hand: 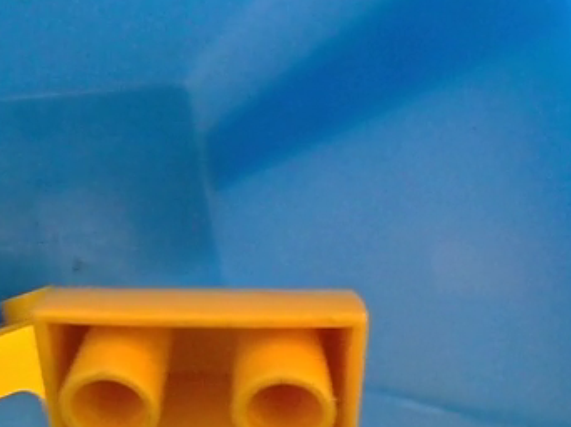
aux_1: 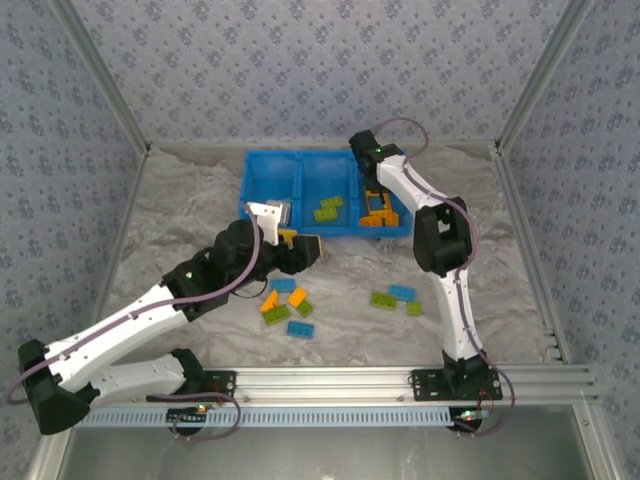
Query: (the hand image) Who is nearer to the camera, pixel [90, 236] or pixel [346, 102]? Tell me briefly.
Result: Pixel [346, 102], by the look of it.
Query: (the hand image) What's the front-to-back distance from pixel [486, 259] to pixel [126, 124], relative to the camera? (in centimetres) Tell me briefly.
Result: 5.6 centimetres, approximately.
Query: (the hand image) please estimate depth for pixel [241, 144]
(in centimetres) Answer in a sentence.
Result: The depth is 14.8 centimetres.
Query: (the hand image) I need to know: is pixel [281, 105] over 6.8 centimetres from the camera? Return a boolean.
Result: true
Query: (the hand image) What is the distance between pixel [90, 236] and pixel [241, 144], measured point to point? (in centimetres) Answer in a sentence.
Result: It's about 4.2 centimetres.
